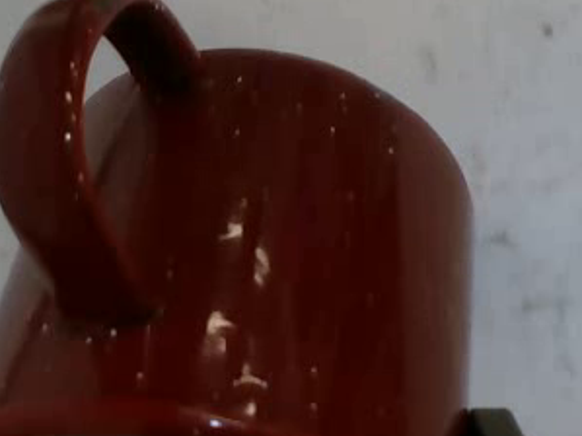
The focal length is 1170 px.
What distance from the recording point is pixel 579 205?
0.306 m

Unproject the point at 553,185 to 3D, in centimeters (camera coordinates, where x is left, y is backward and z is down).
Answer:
(-6.8, -30.8, -0.8)

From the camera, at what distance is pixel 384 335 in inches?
6.03

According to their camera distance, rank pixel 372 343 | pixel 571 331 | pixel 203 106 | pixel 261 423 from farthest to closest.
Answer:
1. pixel 571 331
2. pixel 203 106
3. pixel 372 343
4. pixel 261 423

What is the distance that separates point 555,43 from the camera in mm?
314

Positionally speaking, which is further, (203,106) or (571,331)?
(571,331)

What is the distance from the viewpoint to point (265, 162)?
0.164m

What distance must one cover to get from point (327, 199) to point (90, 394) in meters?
0.048

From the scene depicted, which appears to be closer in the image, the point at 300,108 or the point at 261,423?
the point at 261,423

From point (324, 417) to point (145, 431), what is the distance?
2.2 centimetres

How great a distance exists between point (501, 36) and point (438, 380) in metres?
0.175

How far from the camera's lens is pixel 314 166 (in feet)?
0.545

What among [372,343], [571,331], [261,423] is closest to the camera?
[261,423]

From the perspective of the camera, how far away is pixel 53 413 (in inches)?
5.05

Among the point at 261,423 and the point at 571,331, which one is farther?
the point at 571,331

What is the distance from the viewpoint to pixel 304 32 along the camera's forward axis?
1.064 feet

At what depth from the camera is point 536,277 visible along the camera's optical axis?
304mm

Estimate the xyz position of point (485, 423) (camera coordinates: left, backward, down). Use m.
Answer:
(-0.028, -0.168, 0.029)

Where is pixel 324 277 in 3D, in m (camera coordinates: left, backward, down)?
(-0.004, -0.152, 0.008)

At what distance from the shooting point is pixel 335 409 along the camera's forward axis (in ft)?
0.455

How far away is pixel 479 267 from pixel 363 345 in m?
0.163

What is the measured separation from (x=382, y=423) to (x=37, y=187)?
0.051 meters
